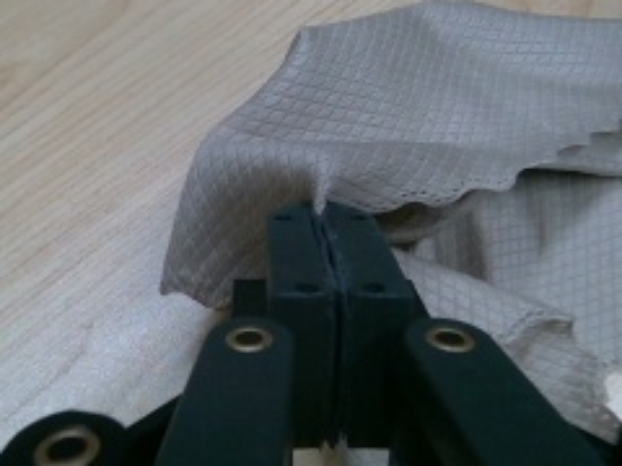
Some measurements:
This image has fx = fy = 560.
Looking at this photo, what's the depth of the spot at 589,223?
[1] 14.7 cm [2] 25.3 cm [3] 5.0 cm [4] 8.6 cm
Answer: 1
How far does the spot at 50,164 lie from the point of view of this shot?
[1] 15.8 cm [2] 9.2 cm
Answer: 1
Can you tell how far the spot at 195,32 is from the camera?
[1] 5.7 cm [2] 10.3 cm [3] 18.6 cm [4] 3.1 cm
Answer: 3
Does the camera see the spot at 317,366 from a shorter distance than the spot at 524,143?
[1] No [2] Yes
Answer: 2
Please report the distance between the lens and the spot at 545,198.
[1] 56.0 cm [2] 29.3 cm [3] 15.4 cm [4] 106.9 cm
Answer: 3
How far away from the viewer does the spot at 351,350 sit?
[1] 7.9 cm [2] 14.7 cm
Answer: 1
